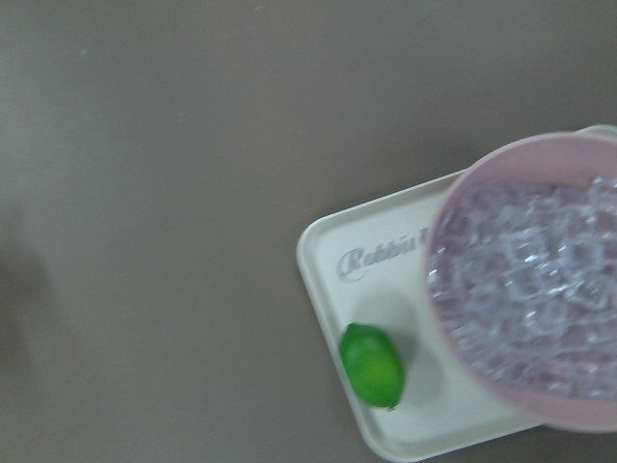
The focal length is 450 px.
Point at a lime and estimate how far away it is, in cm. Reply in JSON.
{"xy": [371, 361], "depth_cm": 34.6}
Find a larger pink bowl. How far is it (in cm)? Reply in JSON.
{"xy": [566, 159], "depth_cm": 31.2}
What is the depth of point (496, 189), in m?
0.354
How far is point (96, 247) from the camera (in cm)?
42.7
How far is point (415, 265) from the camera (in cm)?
39.4
